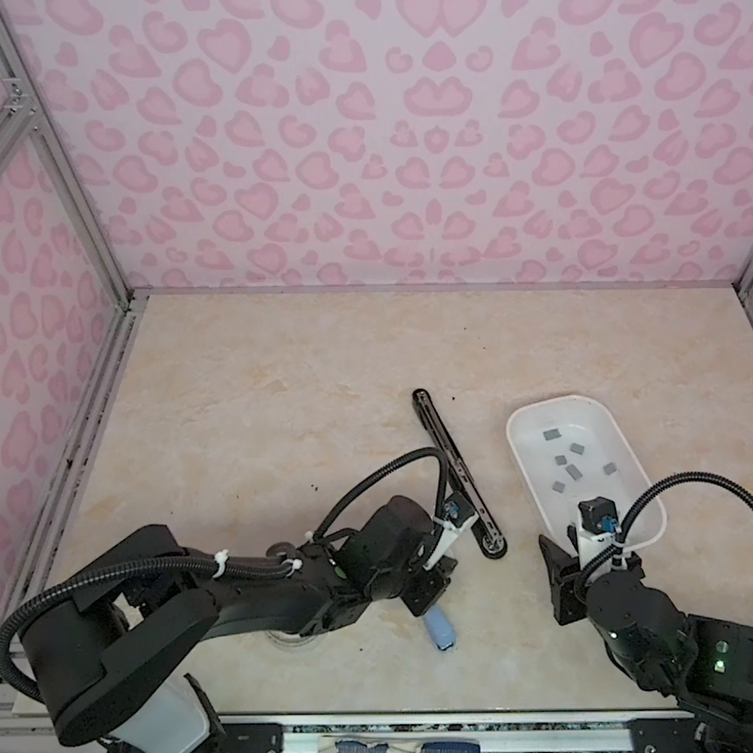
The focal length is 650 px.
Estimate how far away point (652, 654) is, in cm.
60.3
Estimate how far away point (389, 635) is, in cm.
84.0
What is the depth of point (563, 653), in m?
0.83
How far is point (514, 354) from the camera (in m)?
1.14
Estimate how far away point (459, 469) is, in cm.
96.2
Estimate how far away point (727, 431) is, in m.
1.03
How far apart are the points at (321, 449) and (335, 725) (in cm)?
37.8
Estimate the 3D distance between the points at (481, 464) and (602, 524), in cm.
33.1
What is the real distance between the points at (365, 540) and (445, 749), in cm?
26.0
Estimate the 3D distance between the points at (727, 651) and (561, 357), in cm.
60.2
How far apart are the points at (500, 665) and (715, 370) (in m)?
0.62
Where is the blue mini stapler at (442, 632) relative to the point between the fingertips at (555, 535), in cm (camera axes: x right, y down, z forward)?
-13.8, 12.3, 0.9
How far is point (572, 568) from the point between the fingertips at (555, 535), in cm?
8.6
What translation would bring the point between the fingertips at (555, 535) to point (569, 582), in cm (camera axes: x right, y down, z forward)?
-0.9, 1.9, -10.7
